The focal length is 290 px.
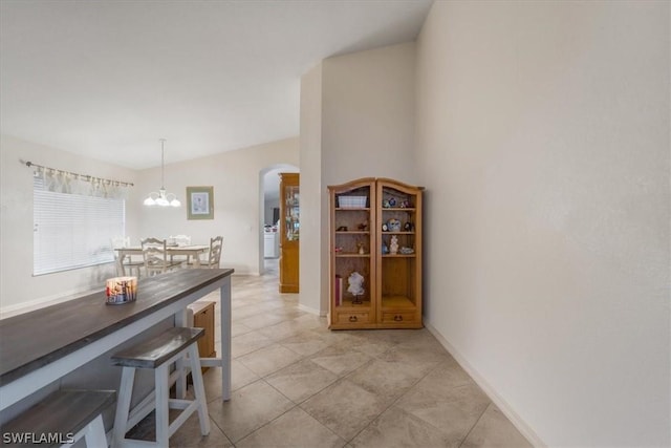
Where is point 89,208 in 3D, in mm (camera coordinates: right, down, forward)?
(-4290, -274, 5102)

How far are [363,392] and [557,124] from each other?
1899 millimetres

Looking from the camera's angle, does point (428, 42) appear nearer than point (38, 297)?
Yes

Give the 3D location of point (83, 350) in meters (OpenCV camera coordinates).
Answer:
(-0.76, 0.38, 0.89)

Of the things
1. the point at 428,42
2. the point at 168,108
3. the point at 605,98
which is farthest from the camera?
the point at 168,108

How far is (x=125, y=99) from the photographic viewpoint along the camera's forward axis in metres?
3.38

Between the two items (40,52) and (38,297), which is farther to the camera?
(38,297)

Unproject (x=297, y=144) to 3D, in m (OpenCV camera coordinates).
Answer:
(-0.79, -1.64, 6.03)

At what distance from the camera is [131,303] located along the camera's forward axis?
1.27 meters

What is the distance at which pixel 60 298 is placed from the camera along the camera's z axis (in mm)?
4469

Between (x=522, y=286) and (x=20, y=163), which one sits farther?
(x=20, y=163)

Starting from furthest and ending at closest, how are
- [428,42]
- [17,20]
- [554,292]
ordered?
[428,42], [17,20], [554,292]

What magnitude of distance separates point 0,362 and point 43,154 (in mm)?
5124

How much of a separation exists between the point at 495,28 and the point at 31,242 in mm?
5905

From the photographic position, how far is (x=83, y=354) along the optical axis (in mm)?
888

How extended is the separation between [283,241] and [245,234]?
1.85 meters

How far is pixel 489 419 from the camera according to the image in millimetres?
1697

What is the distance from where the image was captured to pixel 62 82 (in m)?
2.85

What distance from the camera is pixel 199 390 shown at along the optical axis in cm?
155

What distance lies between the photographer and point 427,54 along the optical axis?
316 cm

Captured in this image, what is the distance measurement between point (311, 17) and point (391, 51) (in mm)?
1240

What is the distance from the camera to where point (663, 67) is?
939mm

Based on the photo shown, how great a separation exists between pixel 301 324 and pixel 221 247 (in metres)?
3.11
